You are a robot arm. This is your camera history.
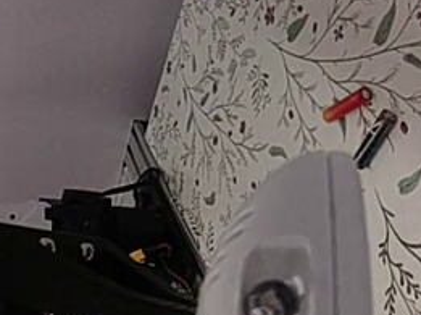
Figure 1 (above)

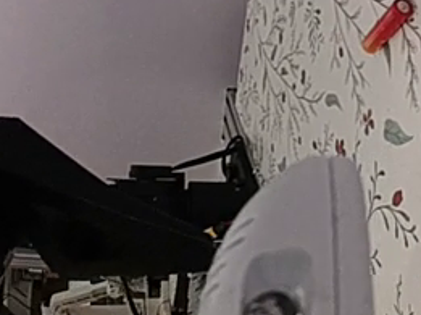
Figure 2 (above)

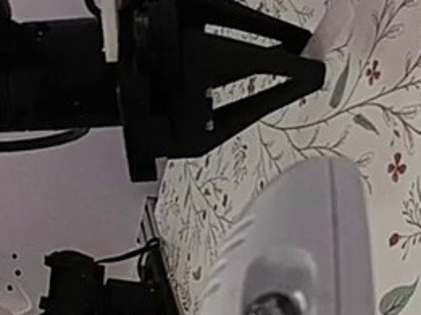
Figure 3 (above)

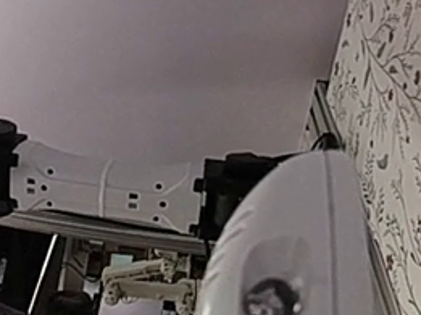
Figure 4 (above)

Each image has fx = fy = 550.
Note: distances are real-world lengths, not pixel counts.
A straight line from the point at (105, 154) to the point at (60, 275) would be 0.384m long.
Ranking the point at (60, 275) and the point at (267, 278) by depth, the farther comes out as the point at (60, 275).
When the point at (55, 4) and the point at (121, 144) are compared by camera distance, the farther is the point at (121, 144).
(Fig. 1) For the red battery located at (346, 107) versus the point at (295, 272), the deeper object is the red battery located at (346, 107).
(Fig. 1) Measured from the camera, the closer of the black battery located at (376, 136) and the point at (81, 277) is the point at (81, 277).
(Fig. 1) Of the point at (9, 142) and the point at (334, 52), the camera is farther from the point at (9, 142).
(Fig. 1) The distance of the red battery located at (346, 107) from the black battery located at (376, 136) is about 0.040m.
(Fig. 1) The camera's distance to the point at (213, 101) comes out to 0.575m.
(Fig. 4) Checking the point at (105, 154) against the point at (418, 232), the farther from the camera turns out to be the point at (105, 154).
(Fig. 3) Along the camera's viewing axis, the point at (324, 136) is 0.341m out.
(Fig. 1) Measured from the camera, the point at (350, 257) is 0.067m away.
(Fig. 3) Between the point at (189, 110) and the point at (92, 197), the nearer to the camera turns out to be the point at (189, 110).
